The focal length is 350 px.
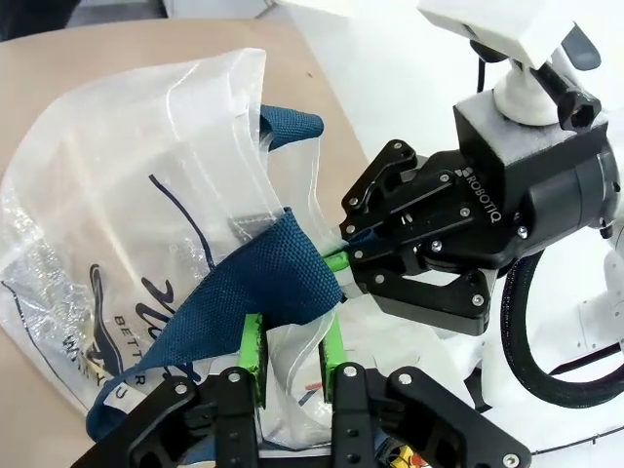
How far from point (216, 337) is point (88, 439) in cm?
23.9

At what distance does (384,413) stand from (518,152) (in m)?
0.109

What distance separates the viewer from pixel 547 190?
0.131 metres

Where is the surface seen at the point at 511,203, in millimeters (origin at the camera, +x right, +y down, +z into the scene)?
(84, -22, 138)

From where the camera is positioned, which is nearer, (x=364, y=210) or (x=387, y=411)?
(x=387, y=411)

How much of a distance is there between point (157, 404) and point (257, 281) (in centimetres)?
6.2

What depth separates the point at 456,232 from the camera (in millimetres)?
153

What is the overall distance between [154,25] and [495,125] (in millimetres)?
515

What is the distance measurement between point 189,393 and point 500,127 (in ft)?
0.503

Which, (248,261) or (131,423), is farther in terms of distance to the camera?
(248,261)

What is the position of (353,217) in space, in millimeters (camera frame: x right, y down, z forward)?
(18, -18, 186)

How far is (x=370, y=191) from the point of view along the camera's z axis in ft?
0.615

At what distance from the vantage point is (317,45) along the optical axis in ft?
3.796

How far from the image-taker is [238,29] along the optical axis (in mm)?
561

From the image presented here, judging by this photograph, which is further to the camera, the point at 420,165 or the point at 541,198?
the point at 420,165

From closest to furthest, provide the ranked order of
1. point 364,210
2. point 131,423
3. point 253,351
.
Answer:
point 131,423 < point 253,351 < point 364,210

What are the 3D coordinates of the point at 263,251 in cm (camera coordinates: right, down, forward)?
(-2.1, -0.1, 13.3)

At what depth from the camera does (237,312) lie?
144mm

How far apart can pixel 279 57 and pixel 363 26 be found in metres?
0.620

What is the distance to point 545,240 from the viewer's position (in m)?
0.144

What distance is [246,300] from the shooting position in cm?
14.1

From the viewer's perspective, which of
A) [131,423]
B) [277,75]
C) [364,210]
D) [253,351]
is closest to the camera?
[131,423]

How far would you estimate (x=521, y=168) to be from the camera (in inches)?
4.84
